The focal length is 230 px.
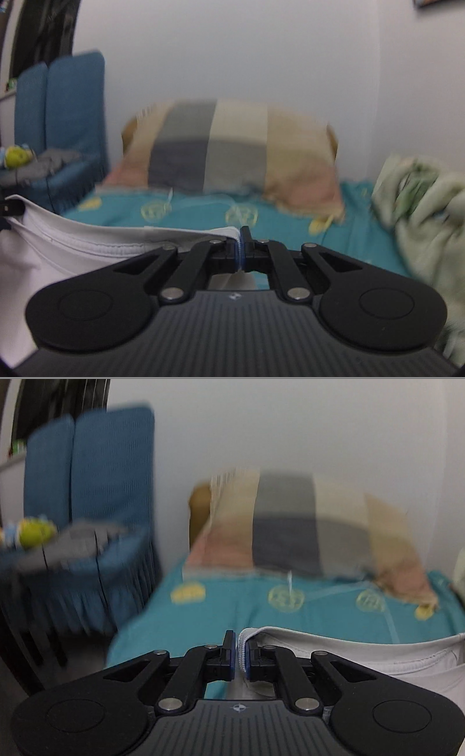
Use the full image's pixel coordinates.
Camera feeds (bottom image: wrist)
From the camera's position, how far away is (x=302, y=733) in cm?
4.6

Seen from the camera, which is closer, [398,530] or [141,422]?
[398,530]

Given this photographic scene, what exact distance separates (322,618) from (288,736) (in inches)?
14.38

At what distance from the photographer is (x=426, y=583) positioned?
50.2cm

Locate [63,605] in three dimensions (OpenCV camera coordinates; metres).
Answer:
(-0.487, 0.099, 0.545)

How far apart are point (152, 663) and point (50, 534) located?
2.594 feet

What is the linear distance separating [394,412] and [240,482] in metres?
0.709

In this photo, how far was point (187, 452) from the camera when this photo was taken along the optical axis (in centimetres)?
81.1

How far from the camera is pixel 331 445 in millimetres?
716

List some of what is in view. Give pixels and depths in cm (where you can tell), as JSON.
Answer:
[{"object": "yellow toy", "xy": [34, 533]}, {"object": "teal bedsheet", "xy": [237, 609], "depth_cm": 41.3}, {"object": "white garment", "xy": [378, 653]}, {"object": "striped pillow", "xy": [294, 529], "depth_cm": 59.0}, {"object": "blue chair", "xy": [90, 488], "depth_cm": 78.7}]

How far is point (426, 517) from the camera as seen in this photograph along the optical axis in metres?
0.734

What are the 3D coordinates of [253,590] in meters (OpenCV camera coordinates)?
(0.041, 0.048, 0.473)

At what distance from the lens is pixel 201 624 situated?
1.216 ft

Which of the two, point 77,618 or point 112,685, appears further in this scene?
point 77,618

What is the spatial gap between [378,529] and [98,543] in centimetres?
79.2

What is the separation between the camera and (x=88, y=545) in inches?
21.44

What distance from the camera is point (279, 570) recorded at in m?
0.548

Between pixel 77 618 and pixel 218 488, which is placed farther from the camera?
pixel 218 488
